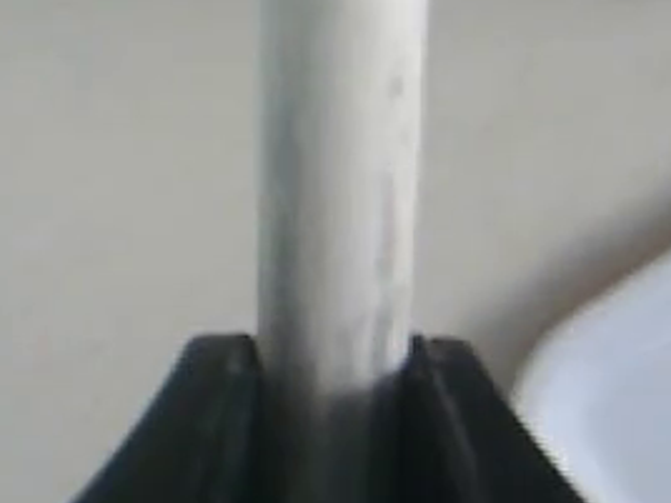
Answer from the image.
As for pixel (214, 499) and pixel (446, 38), the farther away is pixel (446, 38).
Pixel (594, 426) lies at roughly 260 mm from the camera.
The estimated depth of pixel (476, 3) from the camera is 235 mm.
The z-distance from the camera to pixel (161, 374) is 256 mm.
The z-distance from the camera to pixel (26, 294) is 250 mm.
In the real scene, pixel (214, 499) and pixel (476, 3) are separated by 164 mm, point to point.
